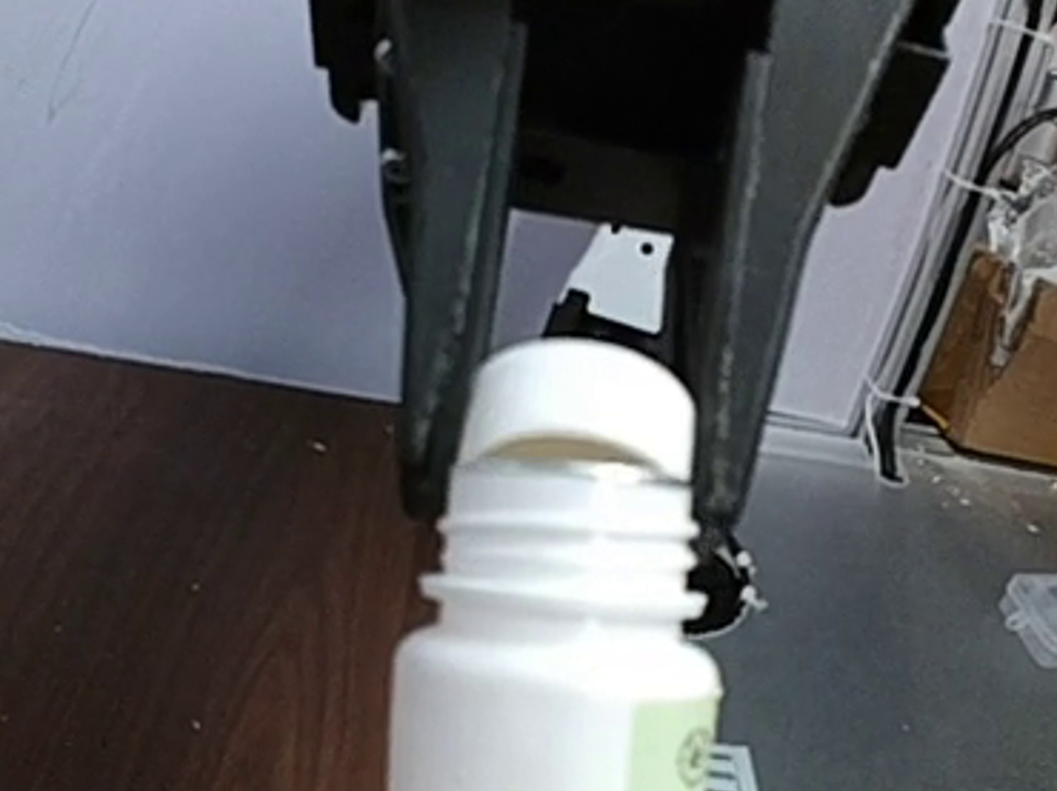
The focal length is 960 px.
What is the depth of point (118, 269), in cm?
65.8
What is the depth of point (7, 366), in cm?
59.0
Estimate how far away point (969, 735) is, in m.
0.454
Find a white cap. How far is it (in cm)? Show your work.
Position in the image: (569, 401)
Edges: (471, 395), (693, 416)
Size in pixels = sqrt((693 - 471)**2 + (416 - 395)**2) = 223 px
Real size ~ 2.2 cm
Distance = focal length * real size / size in pixels = 960 * 2.2 / 223 = 9.5 cm
